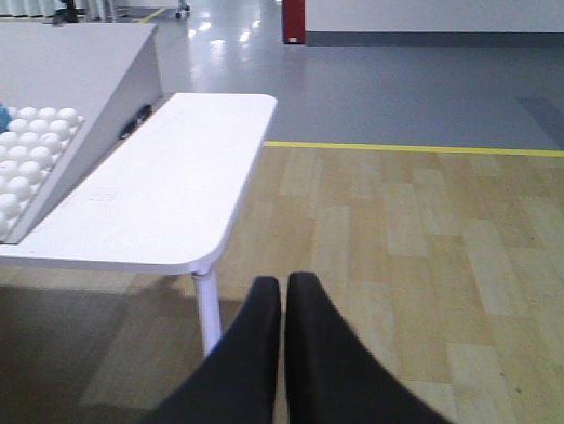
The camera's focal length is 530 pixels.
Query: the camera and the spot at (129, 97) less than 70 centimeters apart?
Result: no
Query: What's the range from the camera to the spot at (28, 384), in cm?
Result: Its depth is about 131.2 centimeters.
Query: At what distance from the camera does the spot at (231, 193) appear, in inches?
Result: Its depth is about 29.5 inches.
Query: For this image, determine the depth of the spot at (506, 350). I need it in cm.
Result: That's 138.1 centimeters.
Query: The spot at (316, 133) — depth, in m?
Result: Around 2.603 meters.
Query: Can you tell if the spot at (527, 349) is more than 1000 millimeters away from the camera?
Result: yes
